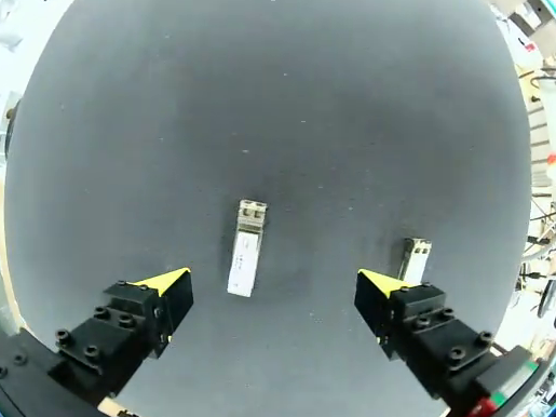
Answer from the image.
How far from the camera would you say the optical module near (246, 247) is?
12.0 cm

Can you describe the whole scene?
A dark grey surface fills most of the view, with two small metallic modules lying on it, one near the middle and one further right. Two black gripper fingers with yellow parts near their tips reach in from the bottom corners. Cables and other clutter can be seen beyond the surface at the right edge.

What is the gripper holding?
Nothing that can be seen.

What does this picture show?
An open black and yellow gripper is above a dark grey surface on which two small silver modules with pale labels are lying.

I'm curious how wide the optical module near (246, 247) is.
1.5 cm

